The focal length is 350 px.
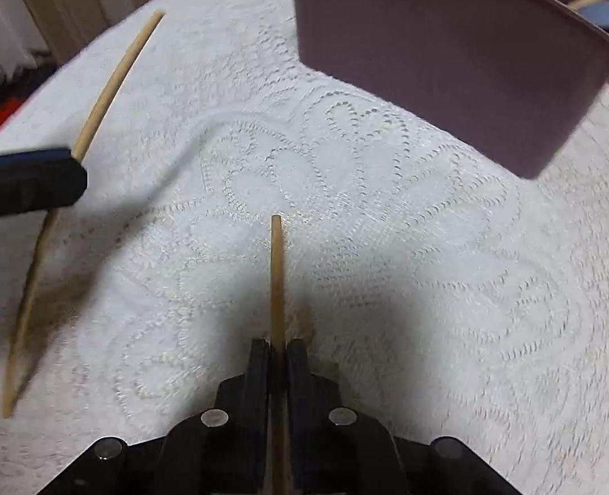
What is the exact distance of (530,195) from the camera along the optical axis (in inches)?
6.57

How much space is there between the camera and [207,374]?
13.0cm

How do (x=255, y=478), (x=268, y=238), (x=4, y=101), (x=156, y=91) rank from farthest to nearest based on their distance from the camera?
1. (x=4, y=101)
2. (x=156, y=91)
3. (x=268, y=238)
4. (x=255, y=478)

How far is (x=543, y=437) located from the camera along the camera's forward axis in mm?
112

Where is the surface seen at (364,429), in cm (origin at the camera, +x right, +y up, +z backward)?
(1.5, -4.2, -7.3)

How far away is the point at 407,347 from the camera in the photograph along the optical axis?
134mm

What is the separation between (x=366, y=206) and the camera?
163 mm

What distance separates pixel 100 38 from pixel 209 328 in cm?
32.3

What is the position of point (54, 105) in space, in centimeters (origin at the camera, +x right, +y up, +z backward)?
(-20.5, 12.1, -21.7)

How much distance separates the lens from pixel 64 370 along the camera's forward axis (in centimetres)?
12.8

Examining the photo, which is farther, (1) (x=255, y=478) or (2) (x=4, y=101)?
(2) (x=4, y=101)

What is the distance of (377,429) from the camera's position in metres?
0.073

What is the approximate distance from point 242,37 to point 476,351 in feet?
0.858

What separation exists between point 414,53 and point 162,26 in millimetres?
237

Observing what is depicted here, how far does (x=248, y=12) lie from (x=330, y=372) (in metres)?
0.293

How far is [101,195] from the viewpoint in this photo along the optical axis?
0.171 m

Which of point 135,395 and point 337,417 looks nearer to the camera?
point 337,417
